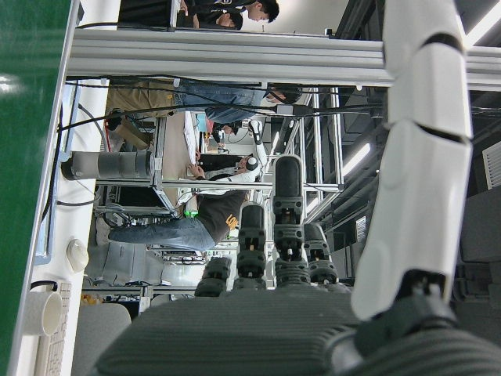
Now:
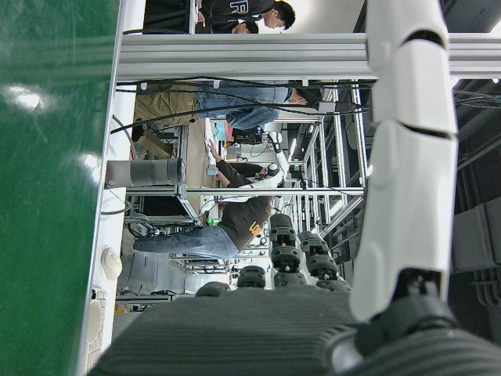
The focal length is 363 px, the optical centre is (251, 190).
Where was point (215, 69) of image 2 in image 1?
[175, 68]
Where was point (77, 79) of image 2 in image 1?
[15, 80]
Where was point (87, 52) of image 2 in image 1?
[28, 52]
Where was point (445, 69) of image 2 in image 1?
moved
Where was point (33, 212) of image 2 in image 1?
out of view
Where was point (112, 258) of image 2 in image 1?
[78, 250]
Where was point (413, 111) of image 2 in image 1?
moved
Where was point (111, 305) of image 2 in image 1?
[76, 297]
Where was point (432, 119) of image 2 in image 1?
moved
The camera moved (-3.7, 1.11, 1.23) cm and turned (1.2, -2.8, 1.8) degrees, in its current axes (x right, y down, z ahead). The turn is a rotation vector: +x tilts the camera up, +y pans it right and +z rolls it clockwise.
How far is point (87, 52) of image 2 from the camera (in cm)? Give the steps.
Same point in image 1: (28, 52)
Lens distortion: small
Without the rotation = (28, 52) rotated by (-1.2, 2.8, -1.8) degrees = (49, 71)
Shift in x = 49 - 87 = -38 px
Pixels from centre = 49 - 251 = -202 px
Depth = (focal length × move right - pixels from centre × move ahead) / shift = (363 × (-3.7) - (-202) × 1.23) / (-38) = (-1343.1 - (-248.46)) / (-38) = -1094.64 / (-38) = 28.8 cm
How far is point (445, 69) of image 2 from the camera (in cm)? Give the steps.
Same point in image 1: it moved, so can't triangulate
Estimated depth ≈ 10.0 cm
